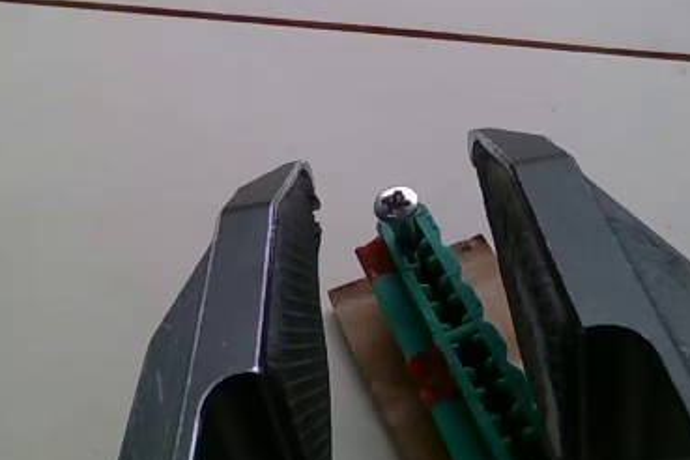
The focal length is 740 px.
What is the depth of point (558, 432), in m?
0.069
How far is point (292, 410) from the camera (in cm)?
6.7
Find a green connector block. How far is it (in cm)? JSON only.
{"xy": [475, 393], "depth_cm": 10.0}
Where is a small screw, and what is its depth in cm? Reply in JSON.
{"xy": [397, 202], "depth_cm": 11.2}
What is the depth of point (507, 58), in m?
0.145
